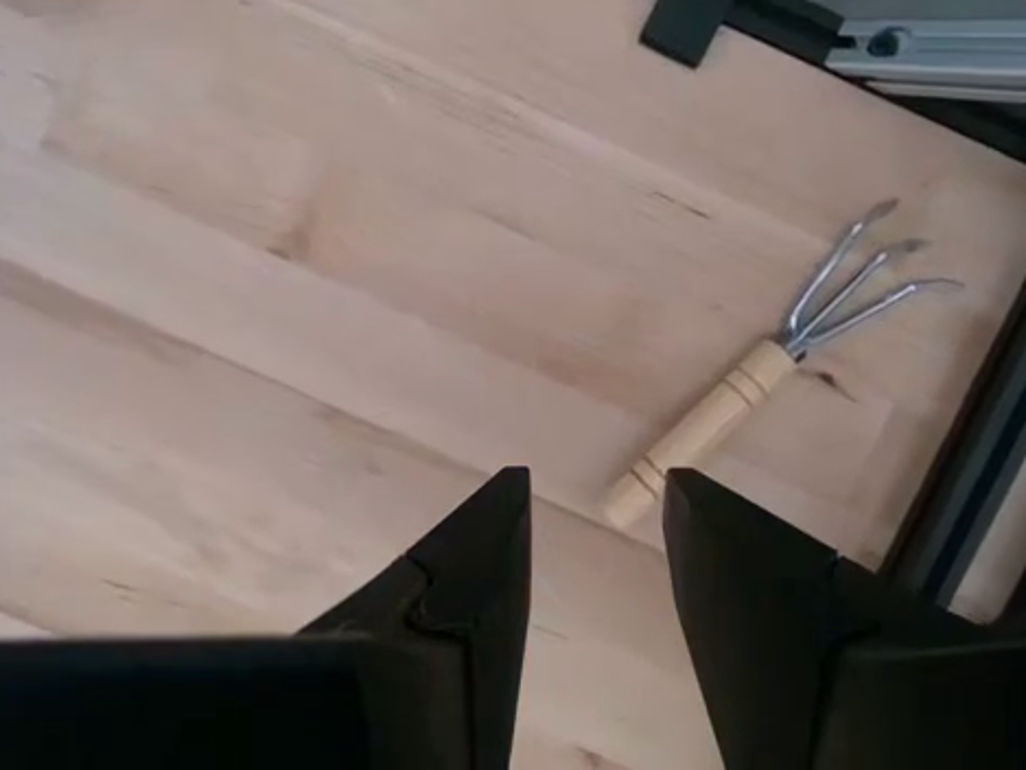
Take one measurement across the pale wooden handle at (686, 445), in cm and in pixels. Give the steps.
True size ≈ 9.3 cm
Edges: (608, 521), (784, 350)
Size in the image = √((784 − 608)² + (521 − 350)²) = 245 px
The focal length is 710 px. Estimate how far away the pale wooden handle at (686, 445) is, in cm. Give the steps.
Depth = focal length × true size / size in the image = 710 × 9.3 / 245 = 27.0 cm
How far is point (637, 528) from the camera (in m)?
0.292
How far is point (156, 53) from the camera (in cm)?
27.8
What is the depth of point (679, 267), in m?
0.282
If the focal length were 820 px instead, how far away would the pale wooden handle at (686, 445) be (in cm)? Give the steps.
Depth = focal length × true size / size in the image = 820 × 9.3 / 245 = 31.1 cm
